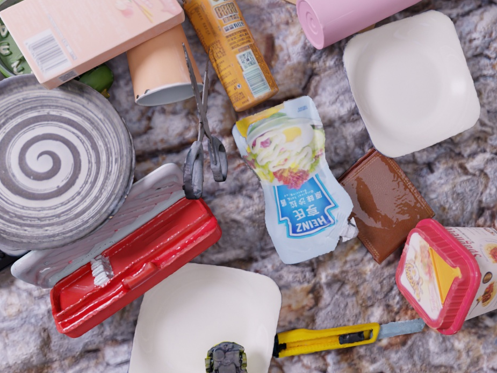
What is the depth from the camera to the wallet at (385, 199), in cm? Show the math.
Opposite edges: (349, 168), (405, 240)
Actual size parallel to the image plane ≈ 11.8 cm
Size in the image = √((405 − 349)² + (240 − 168)²) = 91 px
Focal length ≈ 490 px
Depth = focal length × actual size / size in the image = 490 × 11.8 / 91 = 63.5 cm
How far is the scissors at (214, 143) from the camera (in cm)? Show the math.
Opposite edges: (184, 43), (185, 197)
Actual size parallel to the image plane ≈ 16.6 cm
Size in the image = √((185 − 184)² + (197 − 43)²) = 154 px
Depth = focal length × actual size / size in the image = 490 × 16.6 / 154 = 52.8 cm
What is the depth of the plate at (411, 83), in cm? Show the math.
Opposite edges: (390, 22), (431, 145)
Actual size parallel to the image plane ≈ 16.6 cm
Size in the image = √((431 − 390)² + (145 − 22)²) = 130 px
Depth = focal length × actual size / size in the image = 490 × 16.6 / 130 = 62.6 cm
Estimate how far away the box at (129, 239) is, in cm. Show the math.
Opposite edges: (51, 312), (209, 207)
Actual size parallel to the image plane ≈ 20.5 cm
Size in the image = √((209 − 51)² + (312 − 207)²) = 190 px
Depth = focal length × actual size / size in the image = 490 × 20.5 / 190 = 52.9 cm
